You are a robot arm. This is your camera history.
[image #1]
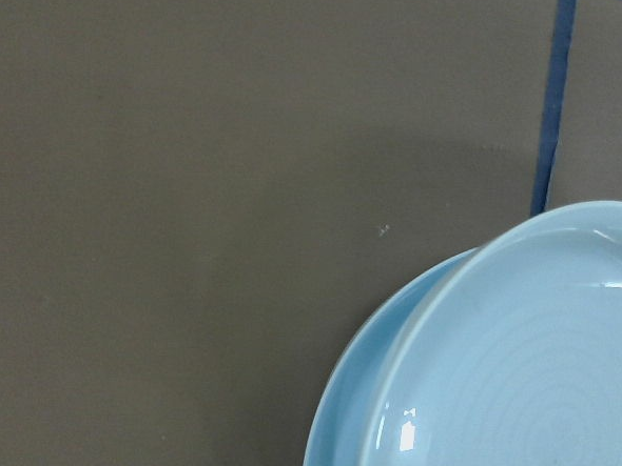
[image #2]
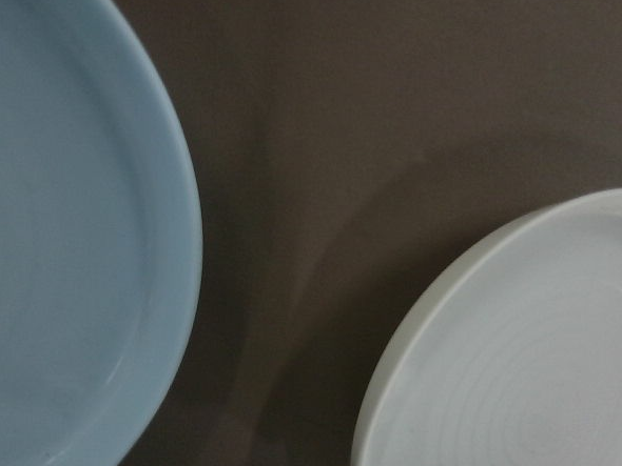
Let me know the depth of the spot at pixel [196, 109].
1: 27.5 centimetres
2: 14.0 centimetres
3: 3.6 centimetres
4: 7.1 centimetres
2
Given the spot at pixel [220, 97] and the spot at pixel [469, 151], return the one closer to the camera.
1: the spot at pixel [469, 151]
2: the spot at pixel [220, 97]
2
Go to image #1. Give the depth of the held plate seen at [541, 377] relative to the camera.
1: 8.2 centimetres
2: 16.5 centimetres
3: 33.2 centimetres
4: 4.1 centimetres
2
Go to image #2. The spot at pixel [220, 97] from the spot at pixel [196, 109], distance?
0.7 centimetres
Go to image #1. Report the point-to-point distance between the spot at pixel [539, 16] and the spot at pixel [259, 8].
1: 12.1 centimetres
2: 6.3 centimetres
1
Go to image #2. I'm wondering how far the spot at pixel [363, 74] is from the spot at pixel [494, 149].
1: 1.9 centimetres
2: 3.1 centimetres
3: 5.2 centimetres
3
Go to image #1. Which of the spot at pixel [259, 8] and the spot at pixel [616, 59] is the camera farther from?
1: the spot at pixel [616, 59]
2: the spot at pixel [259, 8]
1
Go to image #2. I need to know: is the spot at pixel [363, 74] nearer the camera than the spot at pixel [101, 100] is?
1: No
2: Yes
1
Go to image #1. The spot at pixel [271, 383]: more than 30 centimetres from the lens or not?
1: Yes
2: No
2
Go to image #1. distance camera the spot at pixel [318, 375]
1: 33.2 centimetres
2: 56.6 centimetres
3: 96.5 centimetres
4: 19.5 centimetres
4
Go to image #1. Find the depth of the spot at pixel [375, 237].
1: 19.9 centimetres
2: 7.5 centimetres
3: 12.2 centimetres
1
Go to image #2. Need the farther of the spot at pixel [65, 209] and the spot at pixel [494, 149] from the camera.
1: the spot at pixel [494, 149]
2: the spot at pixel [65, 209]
1
